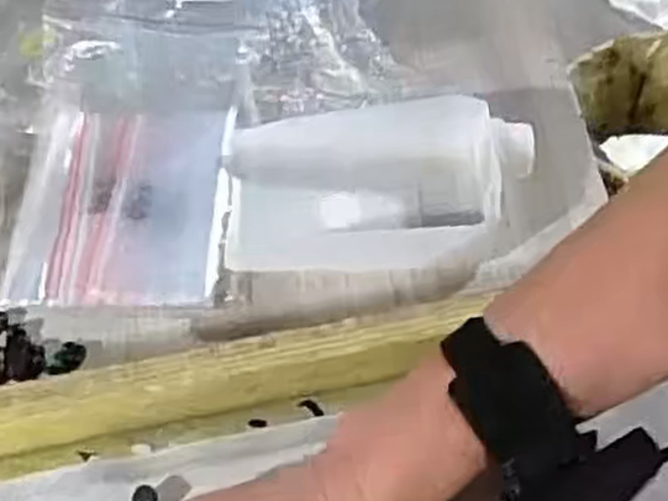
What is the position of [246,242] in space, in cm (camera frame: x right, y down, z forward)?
(-5.6, -0.5, 59.3)

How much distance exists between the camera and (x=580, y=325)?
36.7 cm

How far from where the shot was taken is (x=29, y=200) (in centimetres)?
63.7

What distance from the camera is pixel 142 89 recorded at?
2.147 feet

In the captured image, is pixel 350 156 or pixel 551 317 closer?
pixel 551 317

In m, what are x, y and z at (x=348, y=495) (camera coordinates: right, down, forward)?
(0.006, 0.096, 0.372)

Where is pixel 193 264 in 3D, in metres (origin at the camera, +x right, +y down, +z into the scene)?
(-0.092, 0.009, 0.611)

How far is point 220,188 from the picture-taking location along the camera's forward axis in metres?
0.627

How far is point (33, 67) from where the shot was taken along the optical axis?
2.150ft

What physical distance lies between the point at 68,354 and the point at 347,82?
27.7cm

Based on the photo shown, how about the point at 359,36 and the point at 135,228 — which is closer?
the point at 135,228

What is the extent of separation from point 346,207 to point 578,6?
1.954 feet

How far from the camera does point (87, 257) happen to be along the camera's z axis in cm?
61.0

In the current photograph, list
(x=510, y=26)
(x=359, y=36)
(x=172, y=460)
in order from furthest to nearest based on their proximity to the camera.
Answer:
(x=510, y=26), (x=359, y=36), (x=172, y=460)

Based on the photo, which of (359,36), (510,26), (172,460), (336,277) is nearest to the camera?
(172,460)

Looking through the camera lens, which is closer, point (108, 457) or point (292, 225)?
point (108, 457)

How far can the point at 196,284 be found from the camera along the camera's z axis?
23.76 inches

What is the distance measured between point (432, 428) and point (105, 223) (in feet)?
1.061

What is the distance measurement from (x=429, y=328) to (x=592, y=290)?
0.095m

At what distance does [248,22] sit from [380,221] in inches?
7.40

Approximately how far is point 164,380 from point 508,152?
281mm

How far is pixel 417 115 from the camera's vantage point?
0.618 metres

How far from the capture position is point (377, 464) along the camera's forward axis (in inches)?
14.73
